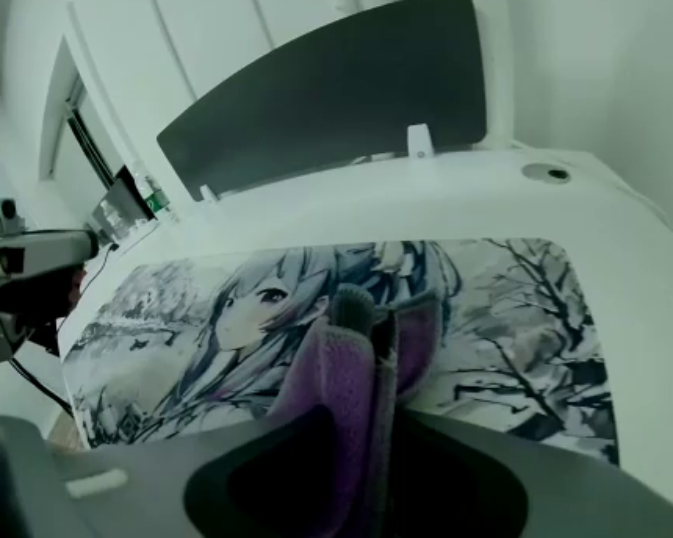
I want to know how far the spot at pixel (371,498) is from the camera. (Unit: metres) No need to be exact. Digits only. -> 0.07
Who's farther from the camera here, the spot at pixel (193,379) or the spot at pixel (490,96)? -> spot at pixel (490,96)
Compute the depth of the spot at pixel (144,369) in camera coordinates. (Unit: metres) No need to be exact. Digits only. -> 0.21
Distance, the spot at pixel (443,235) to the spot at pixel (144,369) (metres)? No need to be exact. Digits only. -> 0.34
